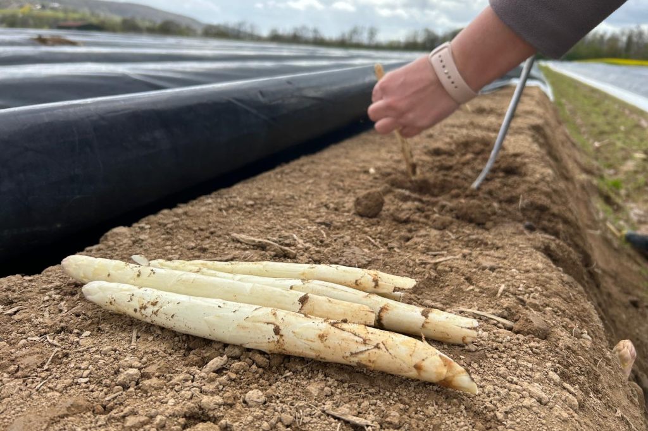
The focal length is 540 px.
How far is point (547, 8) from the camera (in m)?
0.494
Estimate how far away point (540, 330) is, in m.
0.498
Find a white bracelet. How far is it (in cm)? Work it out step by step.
Location: (450, 74)
Edges: (436, 47), (465, 102)
Apparent size = sqrt((465 - 436)^2 + (102 - 47)^2) = 62 px
Real size ≈ 7.0 cm
Distance = focal length * real size / apparent size = 540 * 7.0 / 62 = 61.0 cm
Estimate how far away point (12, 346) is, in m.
0.452
